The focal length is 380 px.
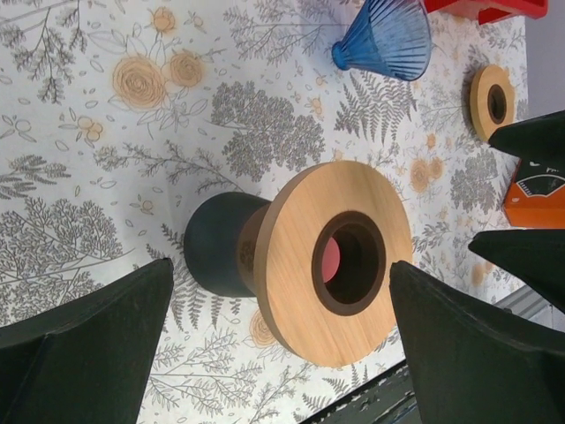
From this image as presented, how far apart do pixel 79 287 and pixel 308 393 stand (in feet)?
0.83

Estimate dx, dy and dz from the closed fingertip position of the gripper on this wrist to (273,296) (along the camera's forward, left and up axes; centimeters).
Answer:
(4.1, 0.4, -2.2)

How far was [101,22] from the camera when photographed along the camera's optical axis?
0.27 m

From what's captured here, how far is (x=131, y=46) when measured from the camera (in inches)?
11.22

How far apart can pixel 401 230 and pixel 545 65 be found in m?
0.73

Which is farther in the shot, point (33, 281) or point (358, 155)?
point (358, 155)

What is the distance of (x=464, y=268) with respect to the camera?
58.0 centimetres

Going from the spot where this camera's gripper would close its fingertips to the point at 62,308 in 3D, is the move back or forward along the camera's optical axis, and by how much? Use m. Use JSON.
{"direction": "back", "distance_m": 0.057}

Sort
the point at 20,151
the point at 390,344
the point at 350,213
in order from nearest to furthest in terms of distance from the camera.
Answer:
the point at 350,213, the point at 20,151, the point at 390,344

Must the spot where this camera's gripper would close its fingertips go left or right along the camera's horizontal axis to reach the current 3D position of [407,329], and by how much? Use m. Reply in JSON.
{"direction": "right", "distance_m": 0.042}

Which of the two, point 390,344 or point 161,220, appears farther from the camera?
point 390,344

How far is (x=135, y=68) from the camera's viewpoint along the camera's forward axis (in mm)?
288

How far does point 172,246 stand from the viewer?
0.31 m

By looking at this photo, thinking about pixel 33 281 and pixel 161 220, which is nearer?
pixel 33 281

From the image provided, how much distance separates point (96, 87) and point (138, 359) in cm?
22.5

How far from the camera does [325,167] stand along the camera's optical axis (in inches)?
8.21

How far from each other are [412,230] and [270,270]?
0.36 metres

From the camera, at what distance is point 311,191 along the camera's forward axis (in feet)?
0.67

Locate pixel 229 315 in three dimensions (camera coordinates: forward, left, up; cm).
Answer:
(33.8, 4.7, -9.2)

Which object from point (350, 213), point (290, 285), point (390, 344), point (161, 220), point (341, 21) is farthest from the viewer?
point (390, 344)

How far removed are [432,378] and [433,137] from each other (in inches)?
18.64

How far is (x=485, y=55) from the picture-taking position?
610 millimetres

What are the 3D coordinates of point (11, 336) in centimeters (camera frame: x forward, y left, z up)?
(7.2, 5.2, -2.4)

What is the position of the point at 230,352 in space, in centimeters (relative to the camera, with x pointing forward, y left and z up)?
(33.9, 4.6, -12.6)

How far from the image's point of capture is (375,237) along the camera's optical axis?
9.21 inches

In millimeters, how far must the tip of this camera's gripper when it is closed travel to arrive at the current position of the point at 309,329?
71

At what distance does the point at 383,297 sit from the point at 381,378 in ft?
0.93
